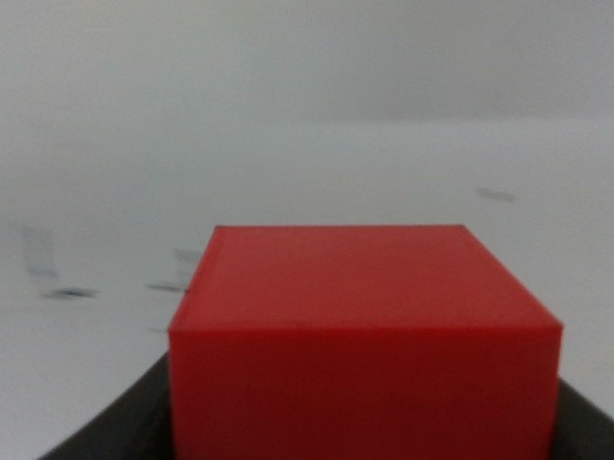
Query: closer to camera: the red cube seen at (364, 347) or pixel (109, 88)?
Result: The red cube seen at (364, 347)
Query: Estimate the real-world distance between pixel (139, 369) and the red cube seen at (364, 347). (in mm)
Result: 145 mm
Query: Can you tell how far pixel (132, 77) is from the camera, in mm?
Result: 198 mm
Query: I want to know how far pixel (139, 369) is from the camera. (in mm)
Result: 209 mm
